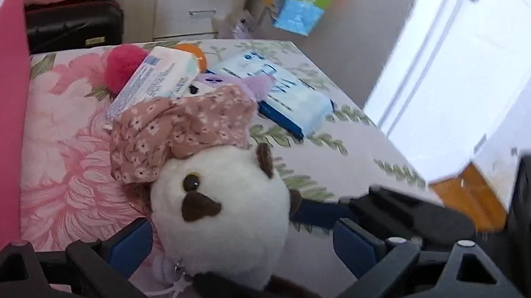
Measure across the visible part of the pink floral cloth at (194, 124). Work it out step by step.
Actual size ≈ 8.3 cm
Edge pixels: (110, 154), (255, 103)
Size in pixels = √((255 − 110)² + (154 − 103)²) = 154 px
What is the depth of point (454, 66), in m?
0.700
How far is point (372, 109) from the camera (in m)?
0.730
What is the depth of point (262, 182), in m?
0.153
